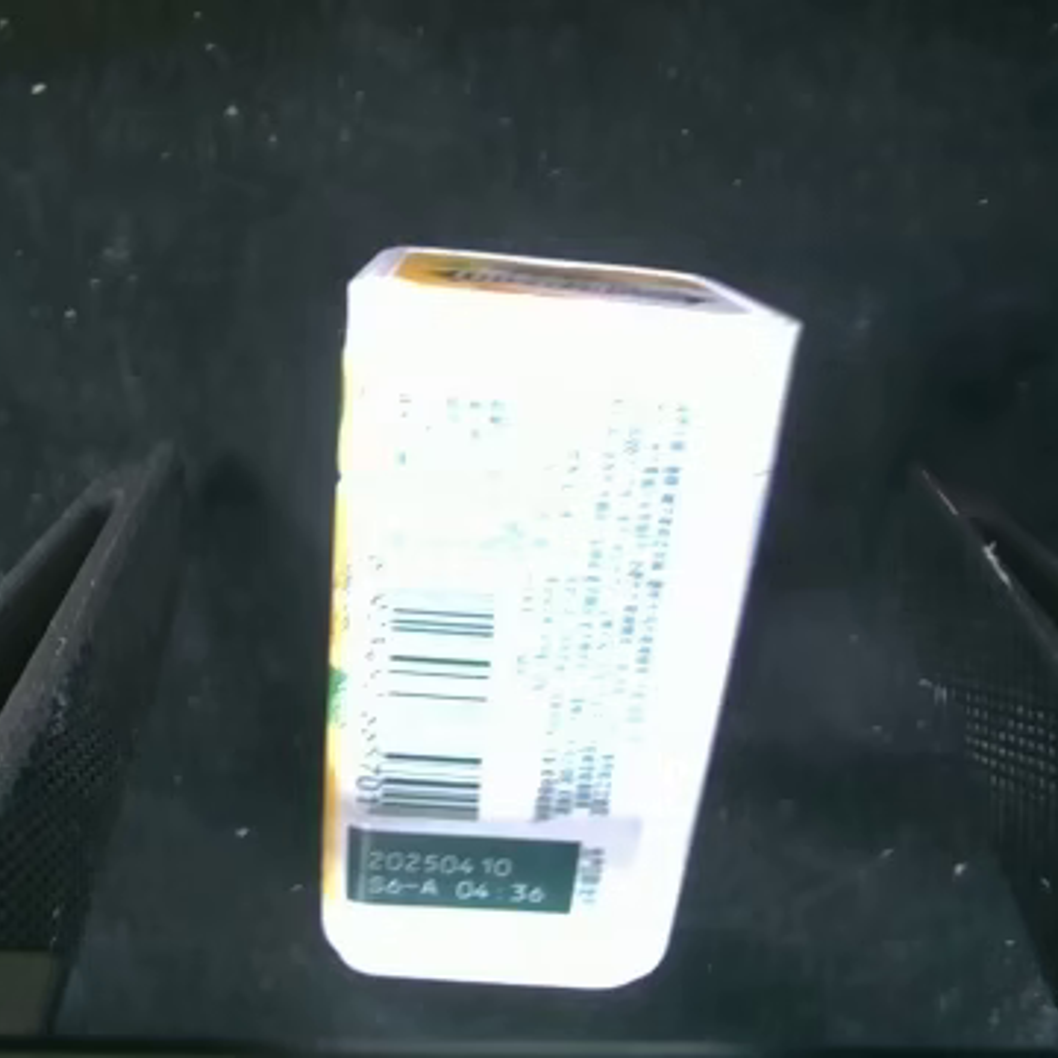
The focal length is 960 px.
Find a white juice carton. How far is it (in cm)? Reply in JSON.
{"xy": [565, 386], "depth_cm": 8.3}
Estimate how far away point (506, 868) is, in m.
0.10
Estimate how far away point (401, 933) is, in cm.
10.6
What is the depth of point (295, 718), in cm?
14.2
